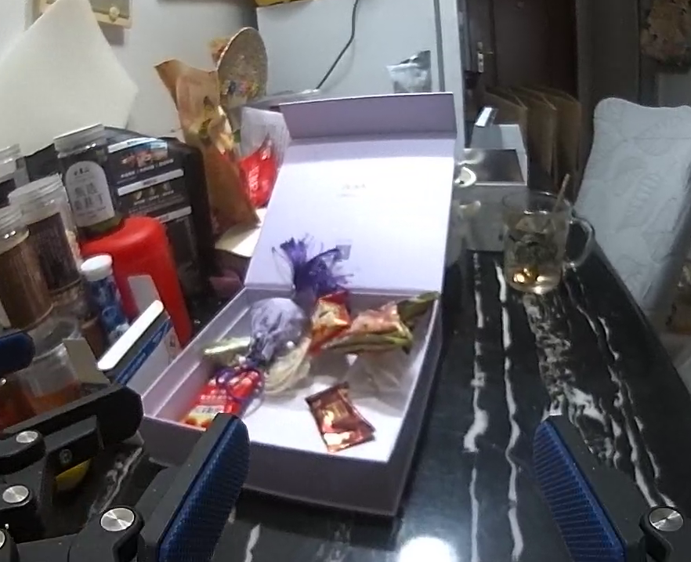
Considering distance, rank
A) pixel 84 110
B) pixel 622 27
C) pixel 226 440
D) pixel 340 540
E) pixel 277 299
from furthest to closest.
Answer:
pixel 622 27 > pixel 84 110 > pixel 277 299 > pixel 340 540 > pixel 226 440

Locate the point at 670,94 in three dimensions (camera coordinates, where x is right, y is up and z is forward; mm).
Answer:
(1596, 954, 1882)

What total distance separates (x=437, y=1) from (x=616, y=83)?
2613 mm

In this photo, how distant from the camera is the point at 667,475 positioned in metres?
0.29

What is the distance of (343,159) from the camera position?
0.59m

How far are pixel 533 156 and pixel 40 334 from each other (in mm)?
1176

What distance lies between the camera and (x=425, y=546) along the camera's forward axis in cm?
28.6

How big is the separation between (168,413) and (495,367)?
312 millimetres

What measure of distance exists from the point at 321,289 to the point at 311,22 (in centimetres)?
88.6

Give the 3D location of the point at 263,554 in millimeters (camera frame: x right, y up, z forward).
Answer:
(-61, -188, 294)

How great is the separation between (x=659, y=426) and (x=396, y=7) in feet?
3.49

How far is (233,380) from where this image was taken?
17.61 inches

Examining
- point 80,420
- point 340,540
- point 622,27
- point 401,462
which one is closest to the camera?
point 80,420

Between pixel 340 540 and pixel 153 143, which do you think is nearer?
pixel 340 540

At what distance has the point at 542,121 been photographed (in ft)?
3.68

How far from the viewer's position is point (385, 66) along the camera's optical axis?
110.4 cm

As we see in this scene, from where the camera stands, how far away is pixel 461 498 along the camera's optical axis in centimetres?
31.7

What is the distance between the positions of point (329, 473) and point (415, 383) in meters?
0.10

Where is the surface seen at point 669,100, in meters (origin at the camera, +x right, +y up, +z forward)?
(1.591, 0.920, 1.891)

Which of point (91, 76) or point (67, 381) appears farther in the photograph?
point (91, 76)

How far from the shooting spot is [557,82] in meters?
3.44

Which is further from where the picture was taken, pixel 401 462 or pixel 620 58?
pixel 620 58

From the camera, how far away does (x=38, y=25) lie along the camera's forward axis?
0.50 meters
